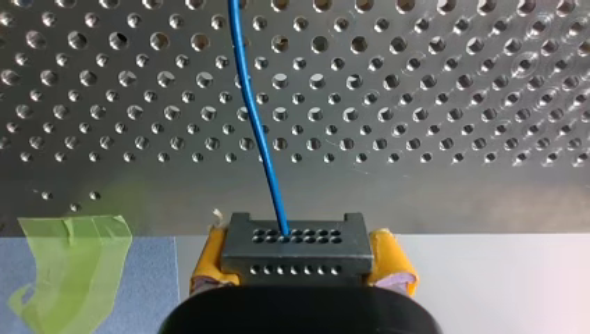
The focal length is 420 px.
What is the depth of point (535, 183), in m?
0.277
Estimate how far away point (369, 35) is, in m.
0.212
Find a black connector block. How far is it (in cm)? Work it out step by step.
Pixel: (295, 247)
Opposite edges: (223, 249), (369, 249)
Span in pixels = 369 − 223 = 146 px
Real span ≈ 4.1 cm
Depth = focal length × real span ÷ span in pixels = 420 × 4.1 ÷ 146 = 11.8 cm
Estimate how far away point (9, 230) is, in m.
0.284
